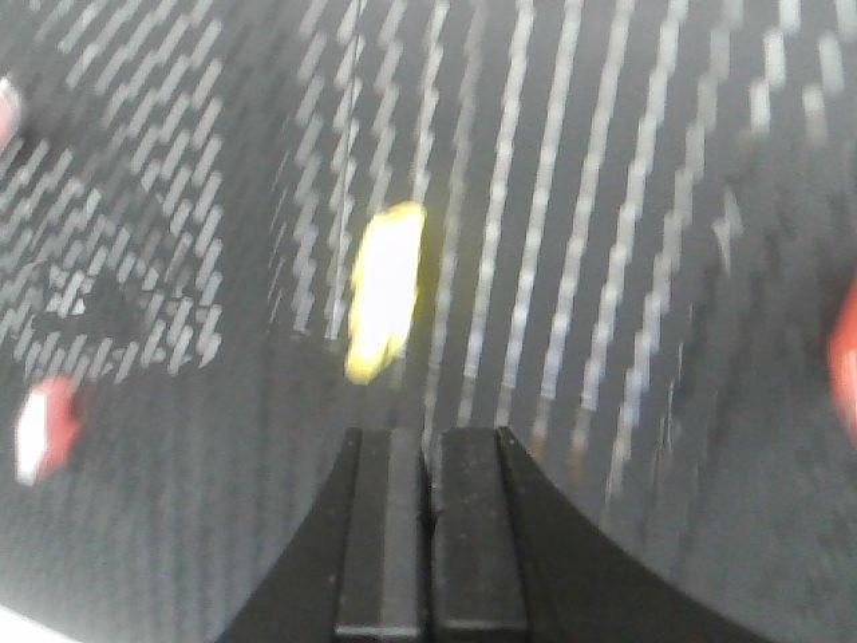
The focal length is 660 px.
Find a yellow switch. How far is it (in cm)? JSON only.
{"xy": [386, 287], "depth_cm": 25.0}
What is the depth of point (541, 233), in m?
0.254
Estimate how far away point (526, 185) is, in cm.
25.2
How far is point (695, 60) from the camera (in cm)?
22.1
